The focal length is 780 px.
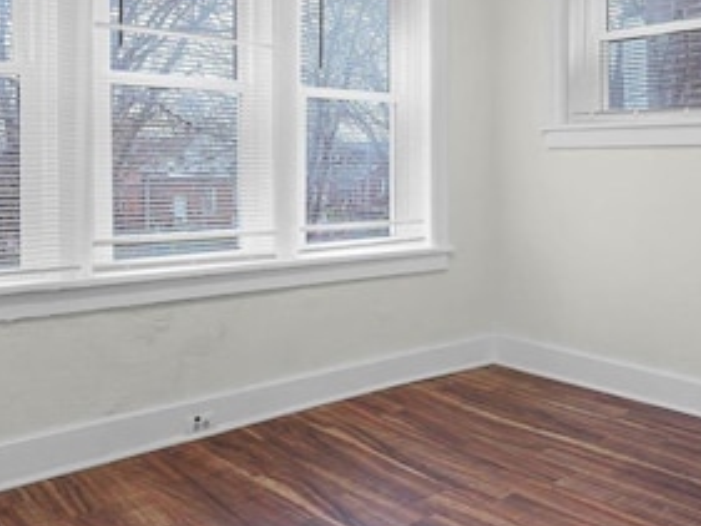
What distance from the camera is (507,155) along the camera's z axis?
4207 millimetres

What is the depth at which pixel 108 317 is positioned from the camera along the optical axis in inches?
119

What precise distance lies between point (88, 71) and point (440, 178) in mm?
1862

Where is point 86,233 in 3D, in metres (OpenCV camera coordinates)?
(-0.96, -0.12, 2.94)

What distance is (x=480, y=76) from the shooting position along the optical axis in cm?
417

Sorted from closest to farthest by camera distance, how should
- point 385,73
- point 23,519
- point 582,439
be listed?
1. point 23,519
2. point 582,439
3. point 385,73

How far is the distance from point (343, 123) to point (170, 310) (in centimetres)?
125

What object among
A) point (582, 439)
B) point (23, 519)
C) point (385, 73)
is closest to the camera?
point (23, 519)

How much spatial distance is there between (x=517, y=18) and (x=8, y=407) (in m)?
3.03

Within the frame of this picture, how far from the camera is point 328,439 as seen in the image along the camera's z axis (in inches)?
126

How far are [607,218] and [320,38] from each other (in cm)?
163

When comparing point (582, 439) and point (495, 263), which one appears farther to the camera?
point (495, 263)

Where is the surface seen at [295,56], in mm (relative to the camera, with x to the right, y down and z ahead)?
(-237, -929, 3445)

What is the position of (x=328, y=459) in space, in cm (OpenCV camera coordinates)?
(-7, 73, 299)

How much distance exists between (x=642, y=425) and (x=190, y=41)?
97.6 inches

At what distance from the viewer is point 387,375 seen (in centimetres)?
389

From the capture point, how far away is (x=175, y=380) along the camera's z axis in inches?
126

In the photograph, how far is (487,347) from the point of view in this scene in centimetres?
431

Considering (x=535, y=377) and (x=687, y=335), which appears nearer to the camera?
(x=687, y=335)

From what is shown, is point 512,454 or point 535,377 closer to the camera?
point 512,454

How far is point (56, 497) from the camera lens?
2.73m

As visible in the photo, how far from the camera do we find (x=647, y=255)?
356 cm

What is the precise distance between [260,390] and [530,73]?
2137mm
